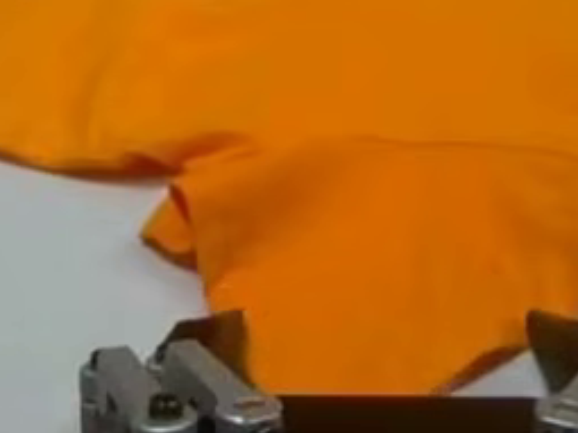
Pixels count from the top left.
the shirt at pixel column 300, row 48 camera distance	37.3 cm
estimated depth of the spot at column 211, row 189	25.5 cm
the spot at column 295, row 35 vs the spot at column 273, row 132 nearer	the spot at column 273, row 132
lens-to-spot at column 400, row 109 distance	32.7 cm
